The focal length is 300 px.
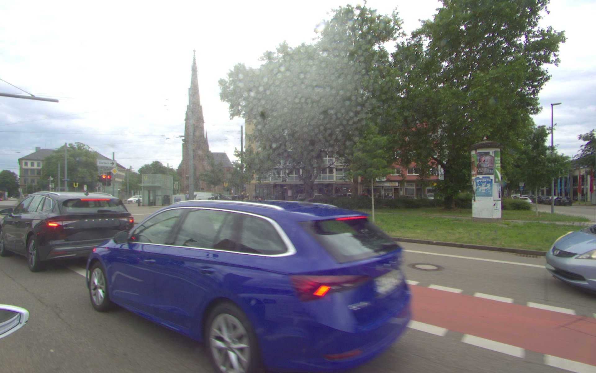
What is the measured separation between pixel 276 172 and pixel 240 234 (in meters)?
48.9

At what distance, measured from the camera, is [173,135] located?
2569 centimetres

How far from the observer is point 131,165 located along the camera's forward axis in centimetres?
5258

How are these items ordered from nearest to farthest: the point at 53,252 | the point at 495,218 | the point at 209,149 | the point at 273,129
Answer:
1. the point at 53,252
2. the point at 495,218
3. the point at 209,149
4. the point at 273,129

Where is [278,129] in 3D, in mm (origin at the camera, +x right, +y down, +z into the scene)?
(-1837, -5685, 28651)

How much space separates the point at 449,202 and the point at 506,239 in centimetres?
1856

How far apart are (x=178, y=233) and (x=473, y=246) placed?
9063mm

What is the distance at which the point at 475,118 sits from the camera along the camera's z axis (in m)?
21.3

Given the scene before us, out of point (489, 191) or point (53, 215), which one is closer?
point (53, 215)

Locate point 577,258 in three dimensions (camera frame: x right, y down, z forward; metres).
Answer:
(4.55, 1.04, 4.96)

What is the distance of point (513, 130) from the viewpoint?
80.1 ft

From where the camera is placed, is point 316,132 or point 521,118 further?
point 316,132

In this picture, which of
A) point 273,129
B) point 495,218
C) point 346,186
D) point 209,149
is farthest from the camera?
point 346,186

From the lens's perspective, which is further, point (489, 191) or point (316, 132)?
point (316, 132)

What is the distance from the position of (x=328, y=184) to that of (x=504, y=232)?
133ft

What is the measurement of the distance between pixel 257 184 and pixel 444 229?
105 feet

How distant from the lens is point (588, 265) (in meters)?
4.69

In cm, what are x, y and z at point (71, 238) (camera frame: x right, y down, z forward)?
(-453, 89, 609)

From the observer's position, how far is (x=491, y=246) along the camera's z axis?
9.11m

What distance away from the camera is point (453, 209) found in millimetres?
27620

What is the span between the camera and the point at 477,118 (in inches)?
832

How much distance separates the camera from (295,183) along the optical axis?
176ft

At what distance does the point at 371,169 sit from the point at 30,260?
12.5 metres
